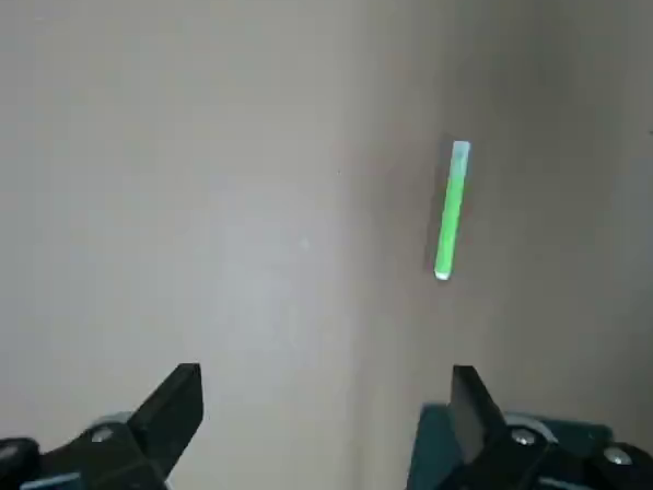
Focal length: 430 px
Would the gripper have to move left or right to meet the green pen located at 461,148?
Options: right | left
right
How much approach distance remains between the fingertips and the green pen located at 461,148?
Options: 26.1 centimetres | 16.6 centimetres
26.1 centimetres
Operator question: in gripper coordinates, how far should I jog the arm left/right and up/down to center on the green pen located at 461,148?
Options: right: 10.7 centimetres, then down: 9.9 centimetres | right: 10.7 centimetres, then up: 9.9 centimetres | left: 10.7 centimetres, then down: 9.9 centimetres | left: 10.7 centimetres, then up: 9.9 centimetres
right: 10.7 centimetres, then up: 9.9 centimetres
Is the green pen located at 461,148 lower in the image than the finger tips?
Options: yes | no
no
